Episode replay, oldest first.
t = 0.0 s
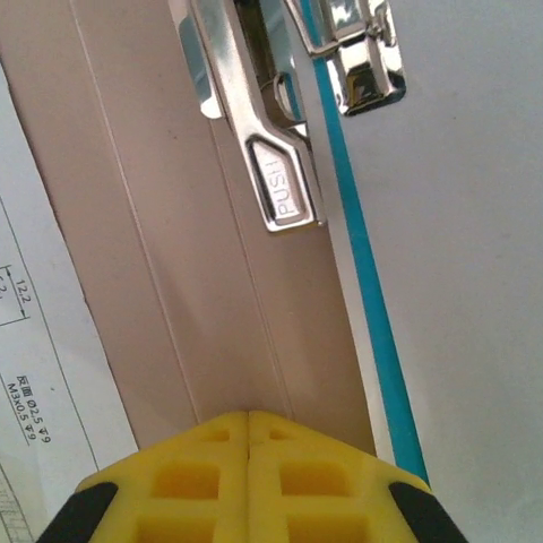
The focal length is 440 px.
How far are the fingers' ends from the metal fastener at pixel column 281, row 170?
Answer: about 0.056m
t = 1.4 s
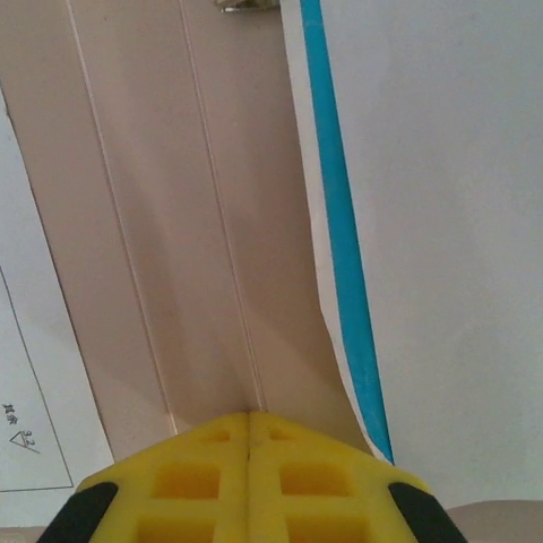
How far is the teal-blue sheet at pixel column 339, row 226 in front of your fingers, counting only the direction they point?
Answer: about 0.005m
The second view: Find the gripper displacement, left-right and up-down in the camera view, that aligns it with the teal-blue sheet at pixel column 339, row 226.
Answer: right by 0.015m; up by 0.045m
